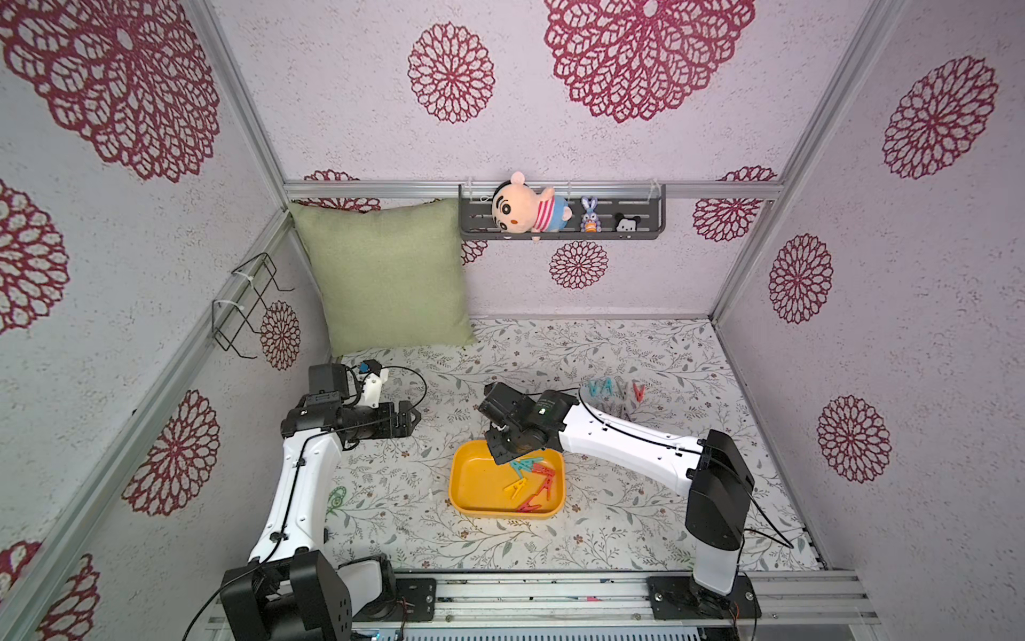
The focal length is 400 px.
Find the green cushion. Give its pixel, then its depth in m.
(414, 258), 0.967 m
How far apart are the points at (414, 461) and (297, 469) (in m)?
0.47
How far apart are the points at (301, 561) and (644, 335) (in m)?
1.05
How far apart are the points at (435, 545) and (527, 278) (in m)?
0.75
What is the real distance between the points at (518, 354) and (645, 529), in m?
0.55
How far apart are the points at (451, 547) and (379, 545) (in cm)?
14.9
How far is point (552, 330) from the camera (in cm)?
121.4
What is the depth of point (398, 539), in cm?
83.2
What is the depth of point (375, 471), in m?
0.93
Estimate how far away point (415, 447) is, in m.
0.96
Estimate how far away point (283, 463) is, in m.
0.51
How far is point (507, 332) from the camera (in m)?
1.21
